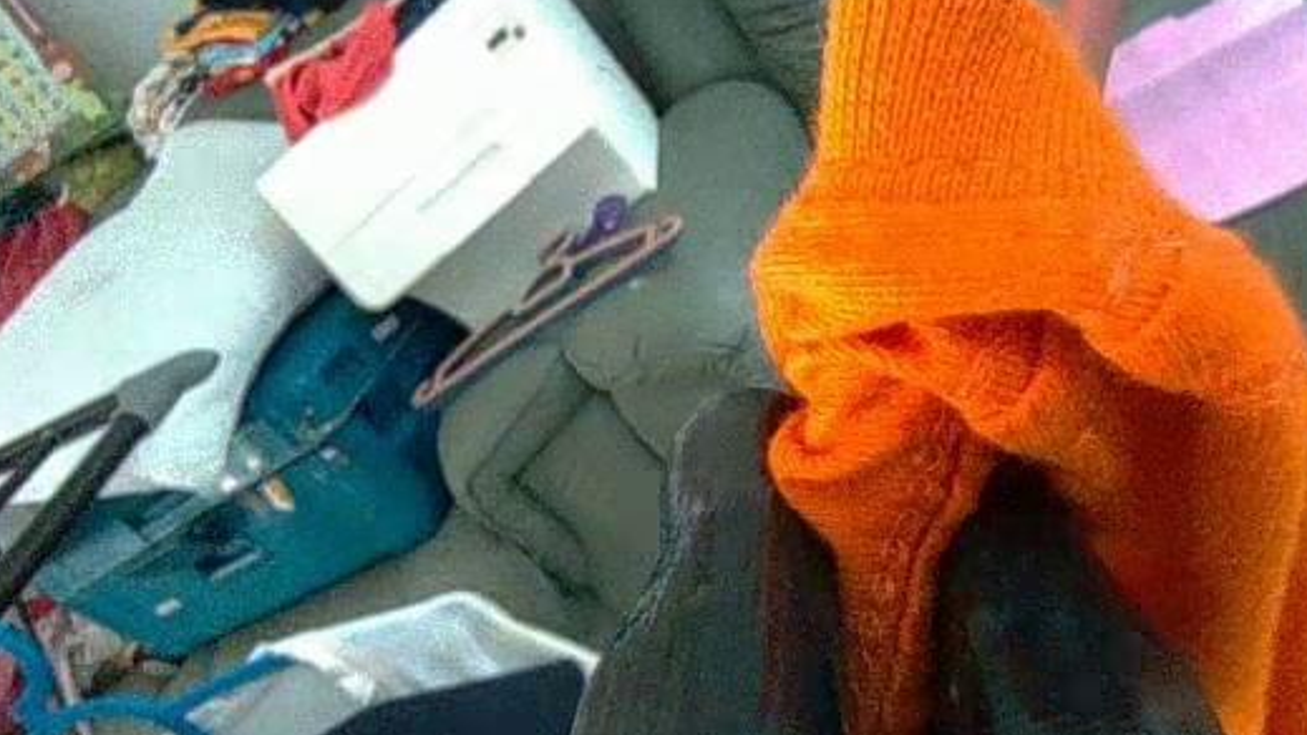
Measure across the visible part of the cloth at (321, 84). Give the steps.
True size ≈ 16.3 cm
Endpoints: (278, 114), (396, 32)
Size in the image = √((396 - 278)² + (114 - 32)²) = 144 px
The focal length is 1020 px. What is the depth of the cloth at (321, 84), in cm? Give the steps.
Distance from the camera = focal length × true size / size in the image = 1020 × 16.3 / 144 = 115.5 cm
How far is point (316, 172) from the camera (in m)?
1.122
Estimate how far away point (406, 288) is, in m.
1.179
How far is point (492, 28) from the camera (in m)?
1.066
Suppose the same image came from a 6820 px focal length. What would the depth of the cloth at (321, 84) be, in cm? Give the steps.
Distance from the camera = focal length × true size / size in the image = 6820 × 16.3 / 144 = 772.0 cm
